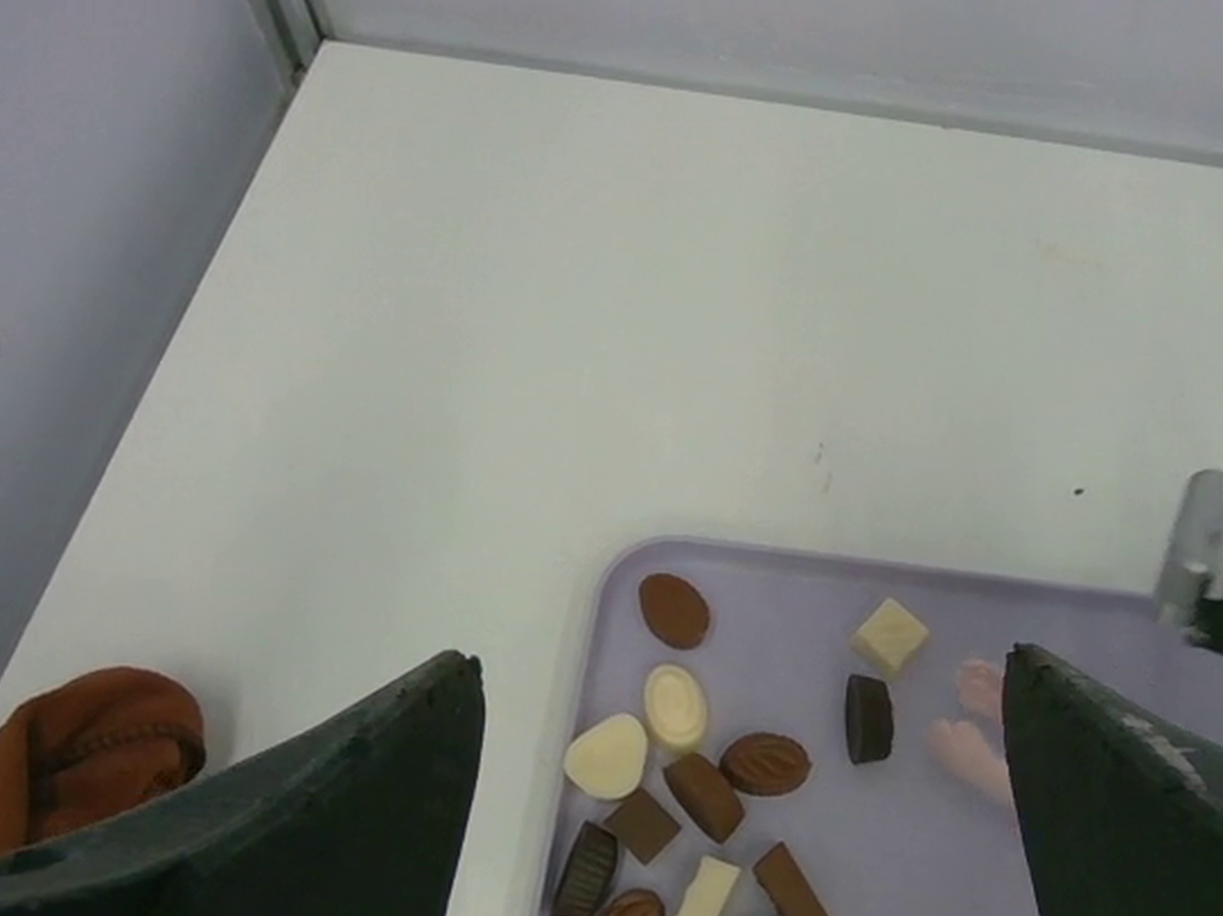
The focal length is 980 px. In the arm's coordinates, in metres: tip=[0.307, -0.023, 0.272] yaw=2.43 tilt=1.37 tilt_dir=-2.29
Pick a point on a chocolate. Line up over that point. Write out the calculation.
Chocolate: pixel (781, 878)
Where the gripper would land: (717, 900)
Gap right in the picture ≈ 0.023 m
Gap up in the picture ≈ 0.008 m
Picture right, in the arm's axes = (cos(yaw), sin(yaw)) = (cos(2.43), sin(2.43)) = (-0.757, 0.653)
Picture up, in the arm's axes = (-sin(yaw), cos(yaw)) = (-0.653, -0.757)
Move = gap right × picture right + gap up × picture up = 0.023 × (-0.757, 0.653) + 0.008 × (-0.653, -0.757) = (-0.023, 0.009) m
New position = tip + move = (0.307, -0.023) + (-0.023, 0.009) = (0.284, -0.014) m
Distance to move = √((-0.023)² + 0.009²) = 0.025 m
Lined up to begin with (within 0.02 m)? 0.025 ≥ 0.02, so no
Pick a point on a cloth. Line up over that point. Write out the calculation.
Cloth: pixel (95, 745)
Where the gripper would land: (717, 900)
Gap right in the picture ≈ -0.223 m
Gap up in the picture ≈ 0.048 m
Picture right, in the arm's axes = (cos(yaw), sin(yaw)) = (cos(2.43), sin(2.43)) = (-0.757, 0.653)
Picture up, in the arm's axes = (-sin(yaw), cos(yaw)) = (-0.653, -0.757)
Move = gap right × picture right + gap up × picture up = -0.223 × (-0.757, 0.653) + 0.048 × (-0.653, -0.757) = (0.137, -0.182) m
New position = tip + move = (0.307, -0.023) + (0.137, -0.182) = (0.444, -0.205) m
Distance to move = √(0.137² + (-0.182)²) = 0.228 m
Lined up to begin with (within 0.02 m)? 0.228 ≥ 0.02, so no
